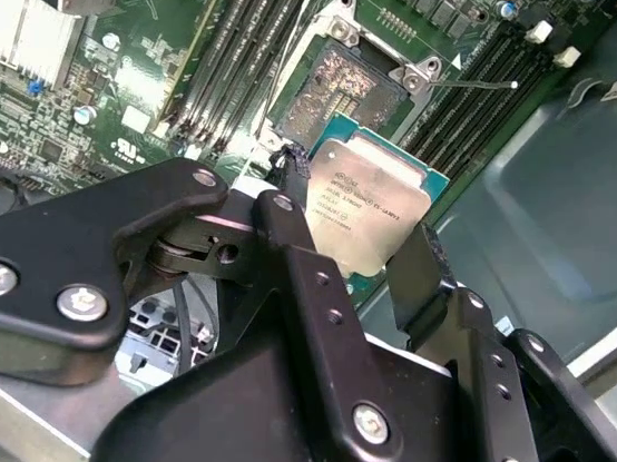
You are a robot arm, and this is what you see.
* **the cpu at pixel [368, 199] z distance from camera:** 0.149 m
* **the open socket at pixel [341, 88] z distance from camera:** 0.241 m
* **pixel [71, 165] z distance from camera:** 0.271 m
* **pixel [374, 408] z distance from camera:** 0.066 m
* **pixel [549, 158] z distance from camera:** 0.219 m
